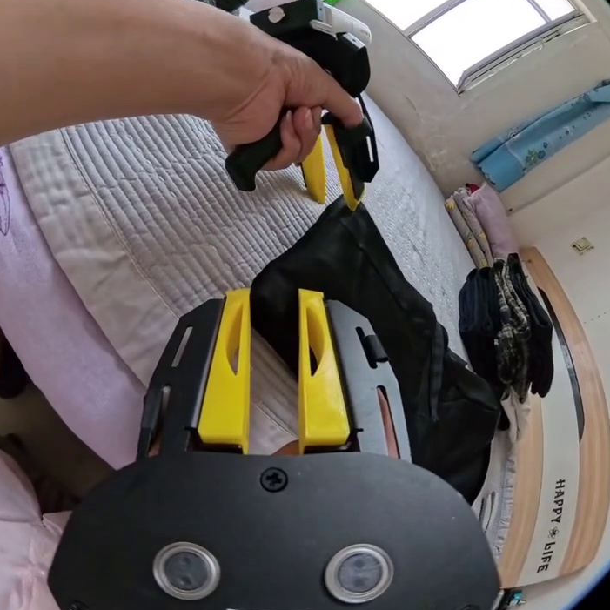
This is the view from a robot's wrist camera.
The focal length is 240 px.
more remote of pixel [120, 130] and pixel [394, 93] = pixel [394, 93]
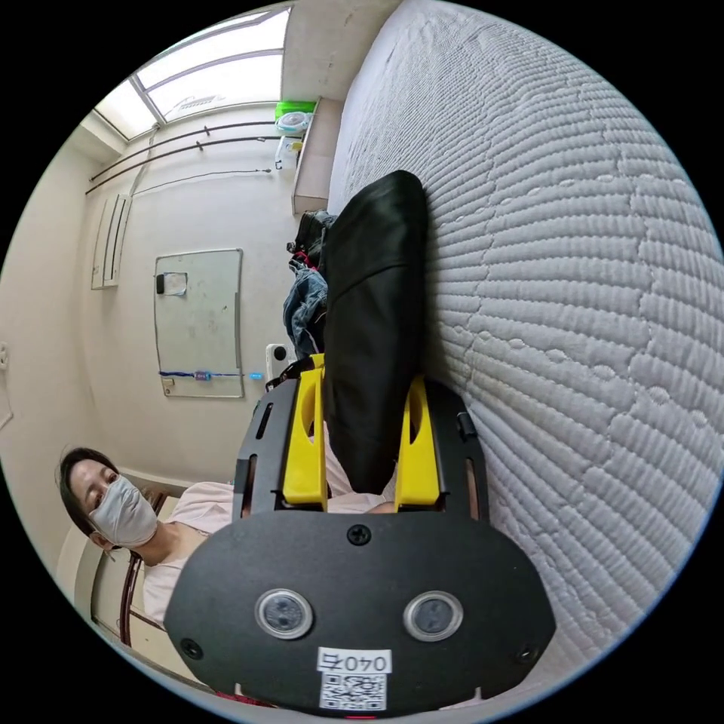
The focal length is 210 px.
more remote of pixel [261, 248] and pixel [243, 401] = pixel [243, 401]
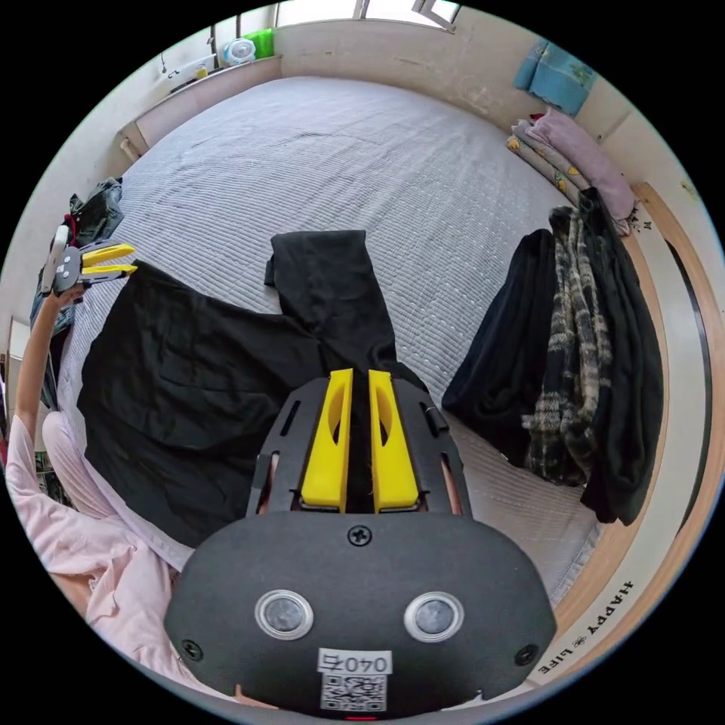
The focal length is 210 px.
more remote of pixel [251, 268] and pixel [534, 369] = pixel [251, 268]
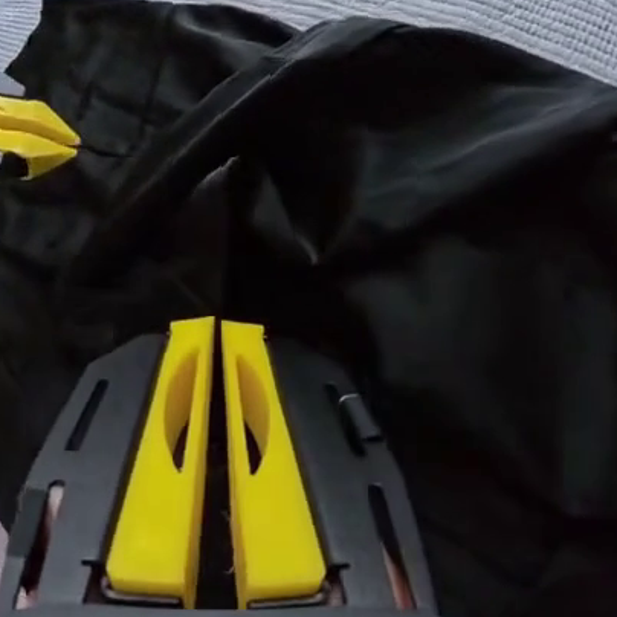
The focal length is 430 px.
more remote of pixel [341, 248] and pixel [329, 3] = pixel [329, 3]
